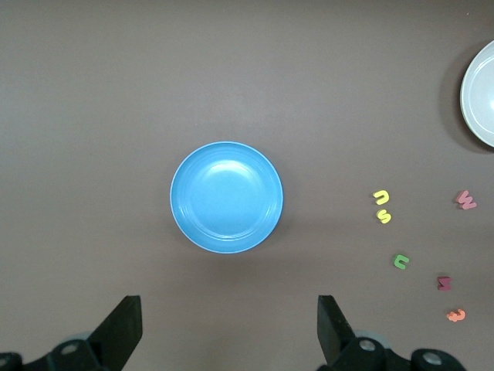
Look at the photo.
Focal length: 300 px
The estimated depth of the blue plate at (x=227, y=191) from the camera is 54.2 cm.
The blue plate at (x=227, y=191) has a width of 19.7 cm.
